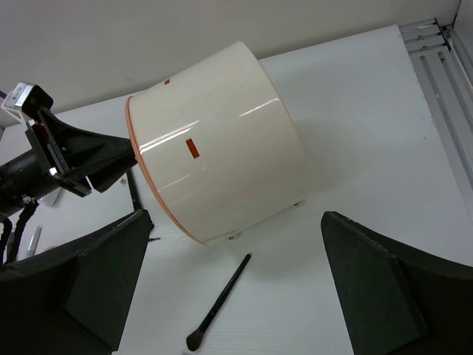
Input: gripper to the big cream cylinder: go left or go right?
1. right 2. left
Output: 2
Input: how far do the fingers have to go forward to get to the big cream cylinder
1. 8 cm 2. 5 cm 3. 3 cm 4. 14 cm
Output: 4
Input: Left of the end effector or right of it, where's the small brush located at (194, 339)?
1. right 2. left
Output: 2
Input: Looking down the gripper's axis, how far ahead of the tips is the small brush located at (194, 339)?
1. 1 cm 2. 2 cm
Output: 2
